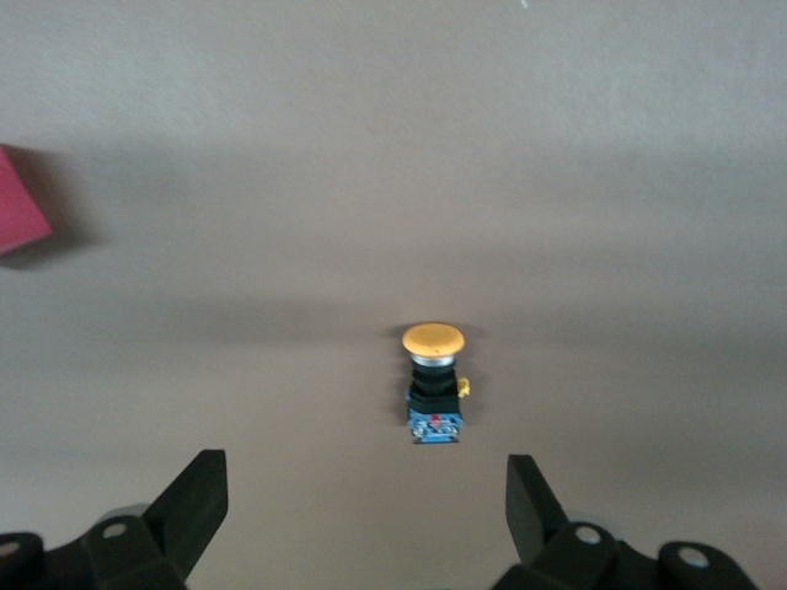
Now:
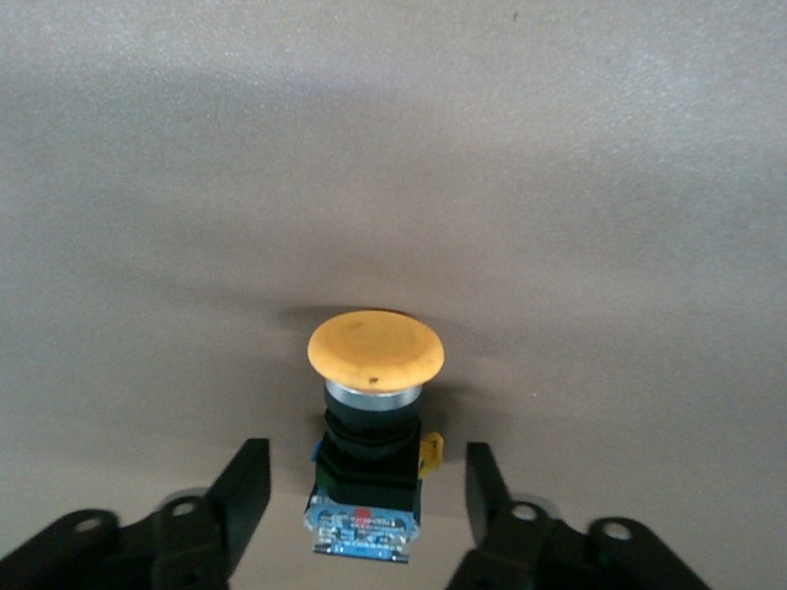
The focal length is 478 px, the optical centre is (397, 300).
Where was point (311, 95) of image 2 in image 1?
[390, 234]
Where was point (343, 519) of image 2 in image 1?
[426, 422]
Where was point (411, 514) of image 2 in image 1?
[457, 414]
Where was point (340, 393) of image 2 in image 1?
[419, 360]
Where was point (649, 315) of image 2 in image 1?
[553, 308]
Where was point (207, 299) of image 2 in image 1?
[345, 329]
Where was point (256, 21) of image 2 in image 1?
[365, 207]
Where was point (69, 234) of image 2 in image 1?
[277, 307]
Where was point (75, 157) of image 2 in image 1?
[282, 272]
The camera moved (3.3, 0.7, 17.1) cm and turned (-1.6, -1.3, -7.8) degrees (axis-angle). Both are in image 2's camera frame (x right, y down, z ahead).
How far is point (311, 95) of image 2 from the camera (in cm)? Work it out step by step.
In image 1: (390, 234)
Lens distortion: small
With the camera's turn undone = (390, 234) rotated by (1.6, 1.3, 7.8) degrees = (411, 221)
Disparity in y = 221 - 95 = 126 px
Pixels from centre = 221 - 300 = -79 px
Depth = (focal length · move down - pixels from centre · move ahead) / disparity = (478 · 0.7 - (-79) · 17.1) / 126 = (334.6 - (-1350.9)) / 126 = 1685.5 / 126 = 13.4 cm
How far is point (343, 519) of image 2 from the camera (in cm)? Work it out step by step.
In image 1: (426, 422)
Lens distortion: small
With the camera's turn undone = (426, 422) rotated by (1.6, 1.3, 7.8) degrees = (421, 412)
Disparity in y = 412 - 519 = -107 px
Pixels from centre = 412 - 300 = 112 px
Depth = (focal length · move down - pixels from centre · move ahead) / disparity = (478 · 0.7 - 112 · 17.1) / (-107) = (334.6 - 1915.2) / (-107) = -1580.6 / (-107) = 14.8 cm
